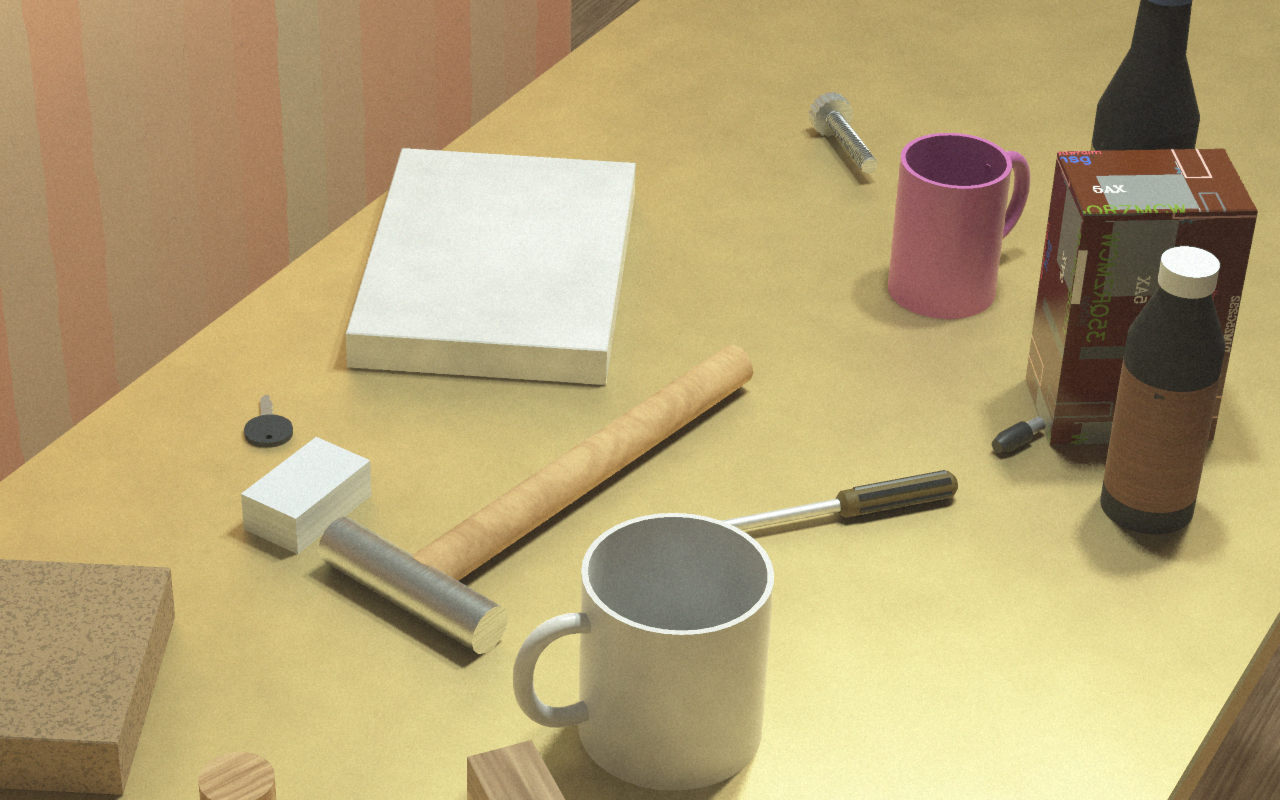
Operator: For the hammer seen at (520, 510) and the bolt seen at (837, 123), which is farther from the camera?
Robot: The bolt.
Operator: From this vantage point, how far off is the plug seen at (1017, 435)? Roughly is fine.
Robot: It's 148 centimetres away.
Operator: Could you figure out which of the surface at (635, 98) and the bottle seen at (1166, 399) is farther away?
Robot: The surface at (635, 98), it's more distant.
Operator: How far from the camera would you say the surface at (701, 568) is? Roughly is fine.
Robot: 128 centimetres or so.
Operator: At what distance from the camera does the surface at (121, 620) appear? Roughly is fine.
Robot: The camera is 129 centimetres from the surface at (121, 620).
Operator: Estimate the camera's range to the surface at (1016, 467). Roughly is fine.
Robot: 147 centimetres or so.
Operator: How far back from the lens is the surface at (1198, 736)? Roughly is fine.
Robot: 129 centimetres from the camera.
